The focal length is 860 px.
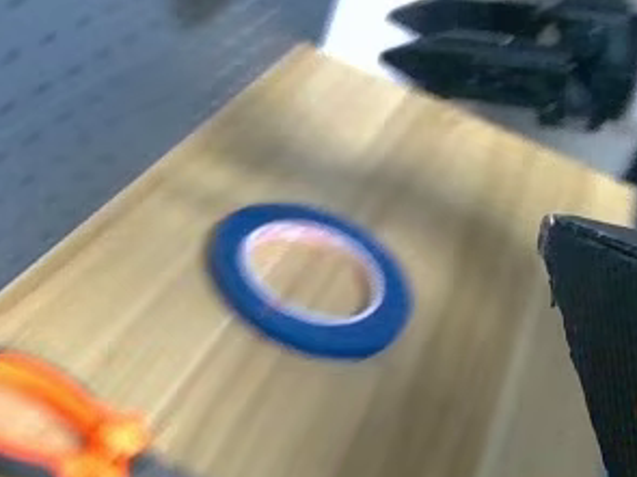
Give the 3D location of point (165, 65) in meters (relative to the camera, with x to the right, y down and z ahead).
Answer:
(-0.084, -0.094, 0.454)

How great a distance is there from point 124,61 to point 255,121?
0.579ft

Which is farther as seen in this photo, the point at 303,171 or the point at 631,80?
the point at 303,171

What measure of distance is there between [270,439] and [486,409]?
11.6 cm

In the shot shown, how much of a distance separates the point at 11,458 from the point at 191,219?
0.607ft

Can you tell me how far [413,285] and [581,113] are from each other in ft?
0.445

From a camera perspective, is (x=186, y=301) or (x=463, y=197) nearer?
(x=186, y=301)

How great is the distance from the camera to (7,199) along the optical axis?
0.361 m

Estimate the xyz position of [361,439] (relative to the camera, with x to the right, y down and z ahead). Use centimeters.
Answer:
(1.8, 9.0, 39.5)

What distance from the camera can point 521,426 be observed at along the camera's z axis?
43.3cm

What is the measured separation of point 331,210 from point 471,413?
0.489 feet

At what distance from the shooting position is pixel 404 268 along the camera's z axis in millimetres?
497

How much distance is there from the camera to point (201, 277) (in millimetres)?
440

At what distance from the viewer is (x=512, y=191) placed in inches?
23.90

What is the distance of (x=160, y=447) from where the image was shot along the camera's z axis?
356 millimetres

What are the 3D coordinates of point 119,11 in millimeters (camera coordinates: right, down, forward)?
(-91, -104, 375)

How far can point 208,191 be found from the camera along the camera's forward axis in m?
0.497

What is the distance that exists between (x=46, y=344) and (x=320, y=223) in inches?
7.17

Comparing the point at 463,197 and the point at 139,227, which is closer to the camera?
the point at 139,227

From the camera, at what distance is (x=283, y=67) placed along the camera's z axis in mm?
648

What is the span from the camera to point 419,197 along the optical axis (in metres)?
0.560
